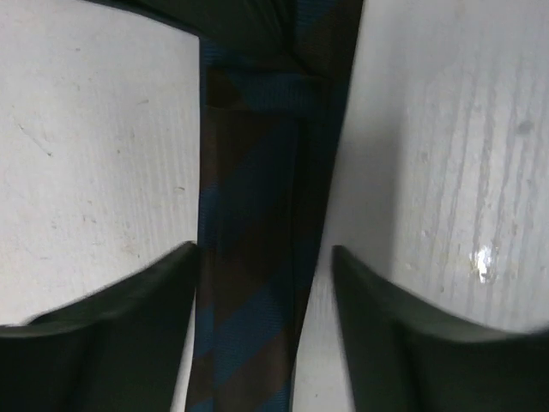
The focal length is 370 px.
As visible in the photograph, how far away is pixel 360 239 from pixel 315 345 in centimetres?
5.6

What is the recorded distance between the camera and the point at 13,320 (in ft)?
0.71

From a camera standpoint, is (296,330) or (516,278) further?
(296,330)

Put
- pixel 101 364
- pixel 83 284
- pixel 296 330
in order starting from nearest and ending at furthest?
pixel 101 364 < pixel 296 330 < pixel 83 284

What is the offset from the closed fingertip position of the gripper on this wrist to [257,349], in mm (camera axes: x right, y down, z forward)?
(-3, 44, 12)

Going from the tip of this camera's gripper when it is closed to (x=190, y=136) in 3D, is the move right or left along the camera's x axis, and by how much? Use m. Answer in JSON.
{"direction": "left", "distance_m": 0.031}

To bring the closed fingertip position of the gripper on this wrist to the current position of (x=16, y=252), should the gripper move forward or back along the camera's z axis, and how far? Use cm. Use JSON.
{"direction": "forward", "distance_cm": 5.0}

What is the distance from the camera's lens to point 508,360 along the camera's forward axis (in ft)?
0.13

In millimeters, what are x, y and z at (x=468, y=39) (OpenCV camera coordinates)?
(62, -53, 118)

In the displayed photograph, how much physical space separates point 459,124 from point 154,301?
111mm

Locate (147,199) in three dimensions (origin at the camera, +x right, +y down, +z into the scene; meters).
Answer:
(-0.057, -0.003, 0.167)

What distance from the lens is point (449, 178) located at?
0.430 ft

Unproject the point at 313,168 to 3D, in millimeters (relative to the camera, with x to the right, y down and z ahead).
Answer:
(14, -14, 137)

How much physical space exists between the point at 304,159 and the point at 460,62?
6.0 centimetres

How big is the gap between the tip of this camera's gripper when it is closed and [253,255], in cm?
0.5

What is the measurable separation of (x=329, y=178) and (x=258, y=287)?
53mm

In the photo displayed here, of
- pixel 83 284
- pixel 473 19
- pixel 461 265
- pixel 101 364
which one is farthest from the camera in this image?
pixel 83 284

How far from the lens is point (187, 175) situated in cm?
15.8

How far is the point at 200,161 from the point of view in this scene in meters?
0.15

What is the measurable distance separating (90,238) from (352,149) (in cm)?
13.2

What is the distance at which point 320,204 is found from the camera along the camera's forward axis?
0.471 feet

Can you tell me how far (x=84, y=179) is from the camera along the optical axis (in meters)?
0.17

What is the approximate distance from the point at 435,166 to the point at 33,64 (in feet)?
0.57

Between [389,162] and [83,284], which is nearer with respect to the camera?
[389,162]

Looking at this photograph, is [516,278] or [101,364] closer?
[101,364]

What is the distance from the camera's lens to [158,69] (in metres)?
0.15

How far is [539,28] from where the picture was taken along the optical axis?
112 mm
